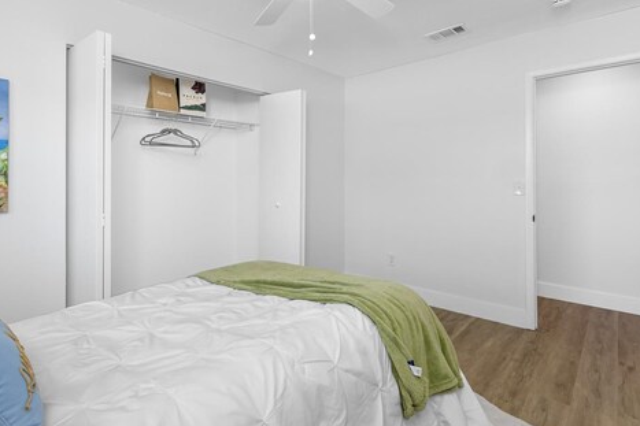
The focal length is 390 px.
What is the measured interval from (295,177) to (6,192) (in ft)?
6.85

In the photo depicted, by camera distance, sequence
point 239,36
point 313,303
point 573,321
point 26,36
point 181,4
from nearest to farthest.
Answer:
point 313,303
point 26,36
point 181,4
point 239,36
point 573,321

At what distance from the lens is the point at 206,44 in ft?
10.2

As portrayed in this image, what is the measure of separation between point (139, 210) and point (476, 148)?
10.1 ft

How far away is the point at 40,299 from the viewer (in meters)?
2.27

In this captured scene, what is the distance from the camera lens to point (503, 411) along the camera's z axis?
234cm

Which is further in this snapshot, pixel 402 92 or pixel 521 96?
pixel 402 92

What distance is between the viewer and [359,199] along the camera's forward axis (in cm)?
460

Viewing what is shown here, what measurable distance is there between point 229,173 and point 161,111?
99 centimetres

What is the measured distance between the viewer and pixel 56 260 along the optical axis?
232cm

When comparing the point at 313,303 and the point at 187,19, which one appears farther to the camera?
the point at 187,19

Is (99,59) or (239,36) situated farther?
(239,36)

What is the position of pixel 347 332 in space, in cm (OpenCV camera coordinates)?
(10, 45, 155)

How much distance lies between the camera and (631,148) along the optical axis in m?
4.07

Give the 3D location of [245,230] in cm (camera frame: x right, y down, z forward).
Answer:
(-74, 17, 381)

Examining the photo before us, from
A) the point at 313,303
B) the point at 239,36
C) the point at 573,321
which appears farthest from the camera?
the point at 573,321

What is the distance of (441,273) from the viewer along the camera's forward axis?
13.4 feet

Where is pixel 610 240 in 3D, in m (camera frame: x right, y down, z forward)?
(2.87, 0.25, 4.24)

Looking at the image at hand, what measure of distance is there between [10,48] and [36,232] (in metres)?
1.10

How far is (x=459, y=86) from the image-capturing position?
12.6 ft

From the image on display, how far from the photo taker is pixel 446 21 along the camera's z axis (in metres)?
3.08

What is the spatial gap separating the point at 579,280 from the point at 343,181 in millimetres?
2649

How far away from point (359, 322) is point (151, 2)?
8.43ft
